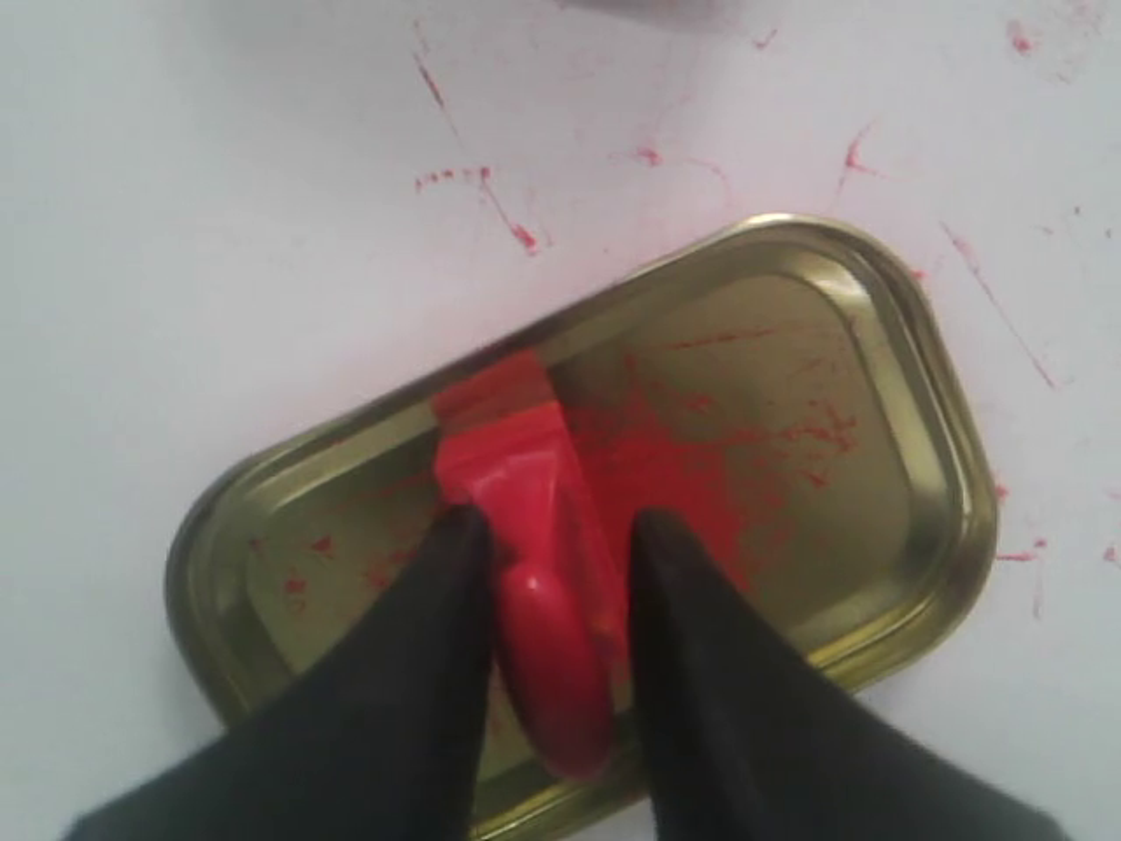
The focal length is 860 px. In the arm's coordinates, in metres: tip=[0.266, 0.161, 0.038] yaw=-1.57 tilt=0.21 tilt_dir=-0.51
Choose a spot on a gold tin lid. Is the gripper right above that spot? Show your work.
Gold tin lid: pixel (841, 402)
Spot straight below the gripper: (554, 613)
Gap right in the picture ≈ 0.057 m
Gap up in the picture ≈ 0.023 m
Picture right, in the arm's axes = (cos(yaw), sin(yaw)) = (cos(-1.57), sin(-1.57)) = (0.001, -1.000)
Picture up, in the arm's axes = (-sin(yaw), cos(yaw)) = (1.000, 0.001)
Move = gap right * picture right + gap up * picture up = 0.057 * (0.001, -1.000) + 0.023 * (1.000, 0.001) = (0.023, -0.057) m
Goal = tip + move = (0.266, 0.161) + (0.023, -0.057) = (0.289, 0.104) m
Distance to move = sqrt(0.023^2 + (-0.057)^2) = 0.061 m
Lined up (within 0.02 m)? 0.061 >= 0.02, so no
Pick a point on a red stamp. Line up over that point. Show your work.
Red stamp: pixel (517, 473)
Spot straight below the gripper: (554, 613)
Gap right in the picture ≈ -0.005 m
Gap up in the picture ≈ 0.018 m
Picture right, in the arm's axes = (cos(yaw), sin(yaw)) = (cos(-1.57), sin(-1.57)) = (0.001, -1.000)
Picture up, in the arm's axes = (-sin(yaw), cos(yaw)) = (1.000, 0.001)
Move = gap right * picture right + gap up * picture up = -0.005 * (0.001, -1.000) + 0.018 * (1.000, 0.001) = (0.018, 0.005) m
Goal = tip + move = (0.266, 0.161) + (0.018, 0.005) = (0.284, 0.166) m
Distance to move = sqrt(0.018^2 + 0.005^2) = 0.019 m
Lined up before the move (within 0.02 m)? 0.019 < 0.02, so yes
